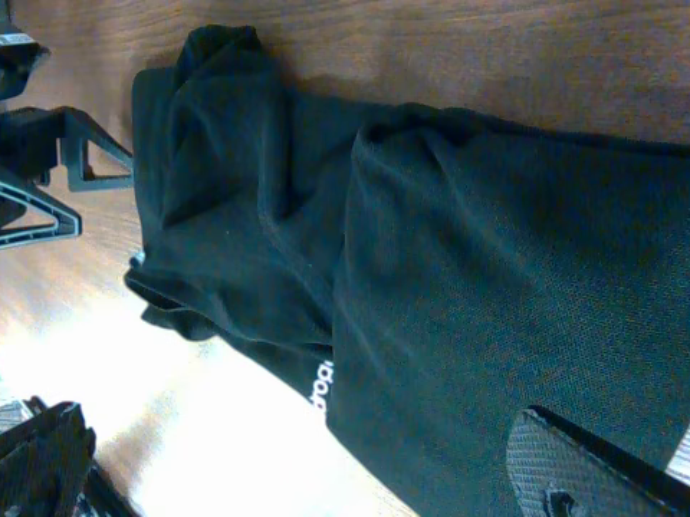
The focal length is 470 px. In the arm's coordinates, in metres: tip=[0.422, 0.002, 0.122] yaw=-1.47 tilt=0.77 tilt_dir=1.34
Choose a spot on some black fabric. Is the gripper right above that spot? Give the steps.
Black fabric: pixel (486, 259)
Spot straight below the gripper: (479, 319)
Error right in the image ~ 0.000 m
Error up in the image ~ 0.022 m
Image right, in the arm's axes = (cos(yaw), sin(yaw)) = (cos(-1.47), sin(-1.47)) = (0.101, -0.995)
Image up, in the arm's axes = (-sin(yaw), cos(yaw)) = (0.995, 0.101)
Move = error right * image right + error up * image up = 0.000 * (0.101, -0.995) + 0.022 * (0.995, 0.101) = (0.022, 0.002) m
Target = tip + move = (0.422, 0.002) + (0.022, 0.002) = (0.444, 0.004) m
Distance to move = sqrt(0.022**2 + 0.002**2) = 0.022 m
Lined up (within 0.02 m)? 0.022 >= 0.02, so no
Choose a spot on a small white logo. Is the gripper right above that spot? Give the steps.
Small white logo: pixel (324, 374)
Spot straight below the gripper: (479, 319)
Error right in the image ~ -0.086 m
Error up in the image ~ -0.056 m
Image right, in the arm's axes = (cos(yaw), sin(yaw)) = (cos(-1.47), sin(-1.47)) = (0.101, -0.995)
Image up, in the arm's axes = (-sin(yaw), cos(yaw)) = (0.995, 0.101)
Move = error right * image right + error up * image up = -0.086 * (0.101, -0.995) + (-0.056) * (0.995, 0.101) = (-0.064, 0.080) m
Target = tip + move = (0.422, 0.002) + (-0.064, 0.080) = (0.358, 0.082) m
Distance to move = sqrt((-0.064)**2 + 0.080**2) = 0.102 m
Lined up (within 0.02 m)? 0.102 >= 0.02, so no
